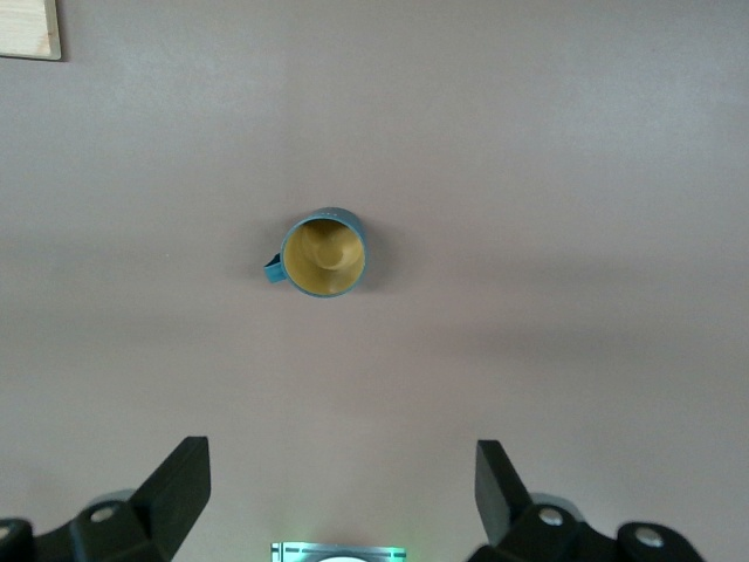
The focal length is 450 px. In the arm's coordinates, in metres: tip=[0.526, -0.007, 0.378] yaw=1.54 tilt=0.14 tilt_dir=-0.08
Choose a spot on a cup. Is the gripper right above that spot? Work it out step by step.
Cup: pixel (321, 258)
Where the gripper would land: (367, 250)
Gap right in the image ≈ -0.054 m
Gap up in the image ≈ -0.009 m
Image right, in the arm's axes = (cos(yaw), sin(yaw)) = (cos(1.54), sin(1.54)) = (0.031, 1.000)
Image up, in the arm's axes = (-sin(yaw), cos(yaw)) = (-1.000, 0.031)
Move = gap right · image right + gap up · image up = -0.054 · (0.031, 1.000) + (-0.009) · (-1.000, 0.031) = (0.007, -0.054) m
Goal = tip + move = (0.526, -0.007) + (0.007, -0.054) = (0.533, -0.061) m
Distance to move = √(0.007² + (-0.054)²) = 0.054 m
Lined up (within 0.02 m)? 0.054 ≥ 0.02, so no
